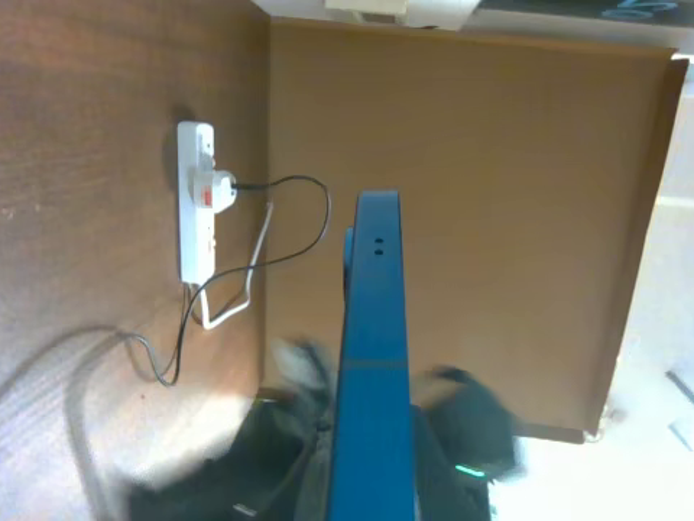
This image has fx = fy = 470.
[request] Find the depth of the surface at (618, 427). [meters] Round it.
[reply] Around 2.64 meters
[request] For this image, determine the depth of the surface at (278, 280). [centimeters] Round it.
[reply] Around 106 centimeters
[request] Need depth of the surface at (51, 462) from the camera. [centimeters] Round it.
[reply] Around 42 centimeters
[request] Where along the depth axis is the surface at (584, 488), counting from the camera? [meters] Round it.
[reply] Around 2.75 meters
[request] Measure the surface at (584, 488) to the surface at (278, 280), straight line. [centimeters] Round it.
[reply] Around 270 centimeters
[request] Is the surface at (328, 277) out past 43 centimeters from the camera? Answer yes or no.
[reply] Yes
